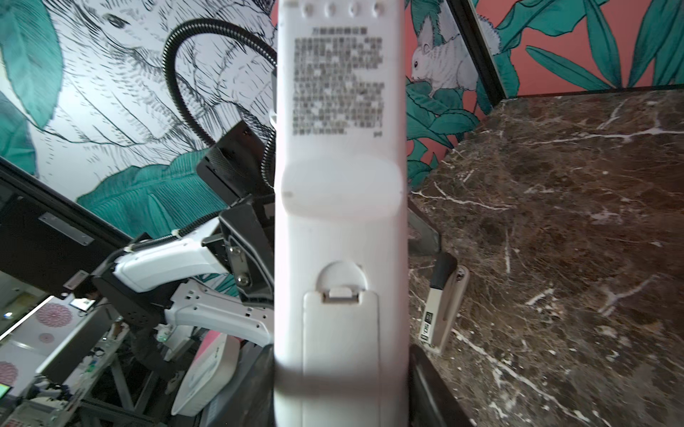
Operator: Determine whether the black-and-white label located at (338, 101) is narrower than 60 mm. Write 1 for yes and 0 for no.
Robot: 1
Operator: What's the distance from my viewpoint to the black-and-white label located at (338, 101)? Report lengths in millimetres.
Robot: 81 mm
